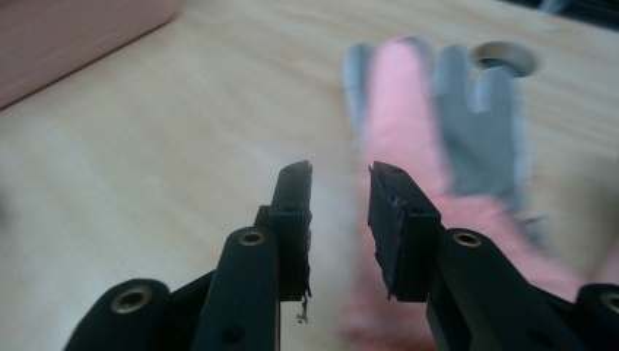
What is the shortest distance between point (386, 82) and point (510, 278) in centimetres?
13.2

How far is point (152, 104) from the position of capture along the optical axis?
0.260m

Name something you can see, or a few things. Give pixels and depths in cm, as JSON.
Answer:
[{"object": "glove", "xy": [429, 146], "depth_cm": 15.3}]

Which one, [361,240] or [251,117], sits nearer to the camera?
[361,240]

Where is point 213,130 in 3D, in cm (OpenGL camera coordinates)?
(-7.1, 3.3, -23.7)

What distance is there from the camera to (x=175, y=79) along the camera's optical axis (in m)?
0.278

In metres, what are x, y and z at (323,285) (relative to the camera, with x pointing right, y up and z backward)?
(0.008, -0.058, -0.165)

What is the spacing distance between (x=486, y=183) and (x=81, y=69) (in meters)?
0.351

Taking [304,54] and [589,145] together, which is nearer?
[589,145]

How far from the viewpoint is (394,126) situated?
15.9cm

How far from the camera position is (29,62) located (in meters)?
0.265

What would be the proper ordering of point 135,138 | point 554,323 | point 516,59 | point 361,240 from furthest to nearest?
point 516,59 > point 135,138 > point 361,240 > point 554,323

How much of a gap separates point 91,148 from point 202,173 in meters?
0.096

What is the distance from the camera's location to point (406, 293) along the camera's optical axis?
7.9 cm

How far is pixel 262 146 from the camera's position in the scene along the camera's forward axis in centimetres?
22.4

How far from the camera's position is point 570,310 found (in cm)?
6.0

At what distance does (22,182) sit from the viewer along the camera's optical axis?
22.3cm

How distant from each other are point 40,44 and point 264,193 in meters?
0.239
